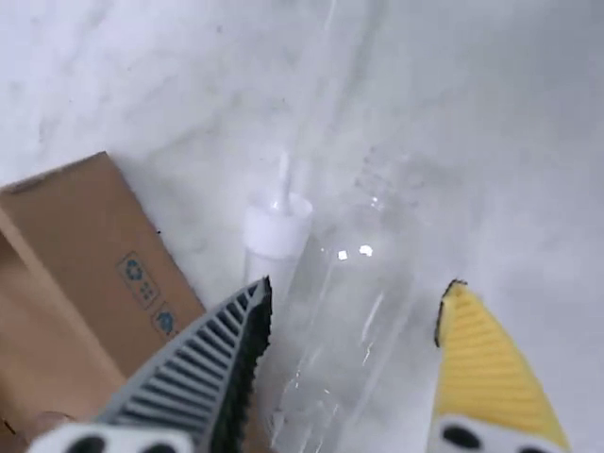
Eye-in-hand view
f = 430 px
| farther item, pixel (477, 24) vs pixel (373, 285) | Pixel (373, 285) |
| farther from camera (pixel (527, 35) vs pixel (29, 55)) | Pixel (29, 55) |
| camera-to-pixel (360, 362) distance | 0.183 m |
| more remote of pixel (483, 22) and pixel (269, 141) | Pixel (269, 141) |
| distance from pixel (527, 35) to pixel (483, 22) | 0.013 m |
